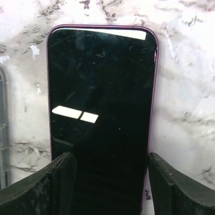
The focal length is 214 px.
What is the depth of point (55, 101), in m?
0.147
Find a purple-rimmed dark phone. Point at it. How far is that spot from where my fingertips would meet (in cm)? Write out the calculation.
Where the fingertips would meet: at (110, 159), depth: about 14.9 cm
Purple-rimmed dark phone: at (101, 107), depth: about 14.2 cm
Forward = object depth - fingertip depth = 14.2 - 14.9 = -0.7 cm
Right of the fingertips: about -0.6 cm
Down from the fingertips: about -3.5 cm
Total distance = sqrt(forward^2 + right^2 + down^2) = sqrt((-0.7)^2 + (-0.6)^2 + (-3.5)^2) = 3.6 cm
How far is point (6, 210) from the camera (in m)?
0.061
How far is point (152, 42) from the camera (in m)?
0.123
